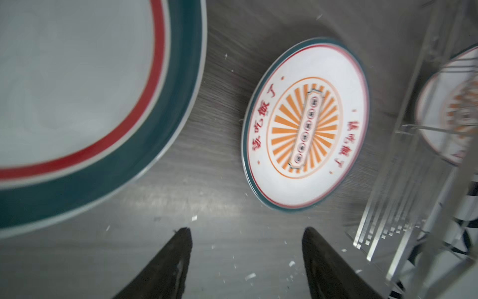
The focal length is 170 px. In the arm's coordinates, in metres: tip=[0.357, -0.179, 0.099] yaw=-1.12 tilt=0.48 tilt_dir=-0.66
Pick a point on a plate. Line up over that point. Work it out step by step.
Plate: at (306, 119)
Spot straight below the gripper: (207, 175)
Offset right in the picture ≈ 0.108 m
Offset up in the picture ≈ 0.049 m
Picture right, in the arm's axes = (cos(yaw), sin(yaw)) = (cos(-1.12), sin(-1.12)) = (0.436, -0.900)
Picture up, in the arm's axes = (-sin(yaw), cos(yaw)) = (0.900, 0.436)
Move = offset right × picture right + offset up × picture up = 0.108 × (0.436, -0.900) + 0.049 × (0.900, 0.436) = (0.091, -0.076) m
Goal = tip + move = (0.357, -0.179) + (0.091, -0.076) = (0.448, -0.255) m
Length of the move = √(0.091² + (-0.076)²) = 0.119 m
Already lined up (within 0.02 m)? 0.119 ≥ 0.02, so no
